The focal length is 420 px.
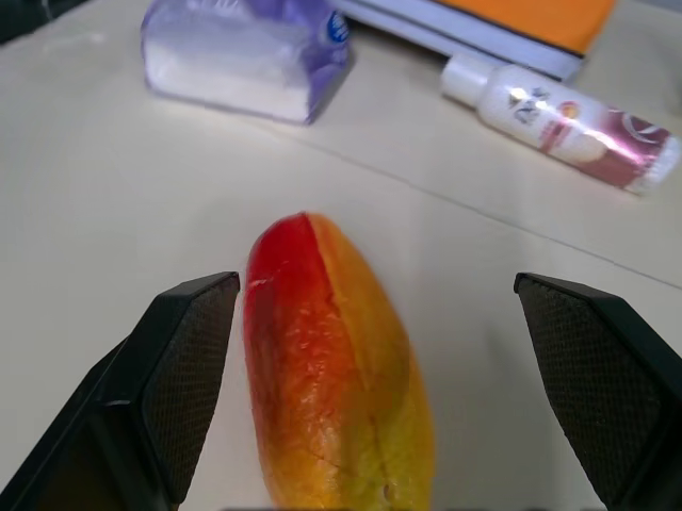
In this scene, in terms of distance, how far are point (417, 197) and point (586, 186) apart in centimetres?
11.4

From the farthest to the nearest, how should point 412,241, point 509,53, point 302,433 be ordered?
1. point 509,53
2. point 412,241
3. point 302,433

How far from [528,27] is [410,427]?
0.863 ft

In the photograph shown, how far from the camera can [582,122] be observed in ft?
0.795

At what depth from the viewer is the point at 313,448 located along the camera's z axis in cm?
9.7

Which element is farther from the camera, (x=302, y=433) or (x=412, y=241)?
(x=412, y=241)

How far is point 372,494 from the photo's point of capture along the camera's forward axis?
0.097 metres

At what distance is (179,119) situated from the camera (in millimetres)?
226

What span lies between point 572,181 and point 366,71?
0.497 feet

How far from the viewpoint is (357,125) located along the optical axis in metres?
0.250

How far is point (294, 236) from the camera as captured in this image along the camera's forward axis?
13.6 cm

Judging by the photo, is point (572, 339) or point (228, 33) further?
point (228, 33)

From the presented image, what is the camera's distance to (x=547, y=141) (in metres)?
0.254

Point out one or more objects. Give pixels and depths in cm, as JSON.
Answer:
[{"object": "red-and-yellow mango", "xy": [336, 373], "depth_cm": 10.4}]

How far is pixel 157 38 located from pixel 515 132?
21.5 cm

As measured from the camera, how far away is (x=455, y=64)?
272mm

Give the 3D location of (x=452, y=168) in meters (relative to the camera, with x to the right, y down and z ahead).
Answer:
(0.063, -0.052, 0.241)

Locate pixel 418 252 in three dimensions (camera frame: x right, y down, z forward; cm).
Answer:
(3.6, -0.2, 19.9)
